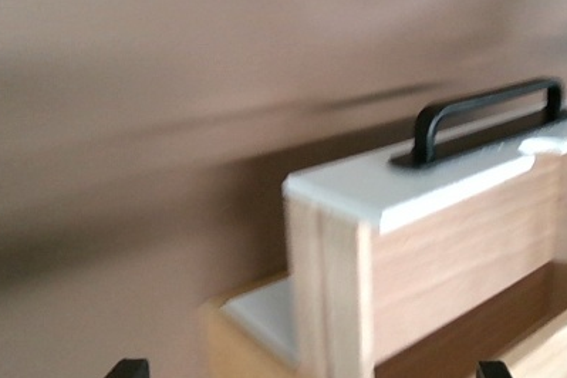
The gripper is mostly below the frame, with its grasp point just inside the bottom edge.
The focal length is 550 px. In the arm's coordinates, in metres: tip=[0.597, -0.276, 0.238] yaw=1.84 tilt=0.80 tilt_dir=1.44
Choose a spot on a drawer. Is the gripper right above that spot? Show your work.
Drawer: at (459, 240)
Where the gripper would land: (51, 162)
Offset right in the image ≈ 0.289 m
Offset up in the image ≈ -0.130 m
Image right, in the arm's axes = (cos(yaw), sin(yaw)) = (cos(1.84), sin(1.84)) = (-0.266, 0.964)
Image up, in the arm's axes = (-sin(yaw), cos(yaw)) = (-0.964, -0.266)
Move = offset right · image right + offset up · image up = 0.289 · (-0.266, 0.964) + (-0.130) · (-0.964, -0.266) = (0.048, 0.313) m
New position = tip + move = (0.597, -0.276) + (0.048, 0.313) = (0.645, 0.037) m
Distance to move = √(0.048² + 0.313²) = 0.317 m
Lined up (within 0.02 m)? 0.317 ≥ 0.02, so no
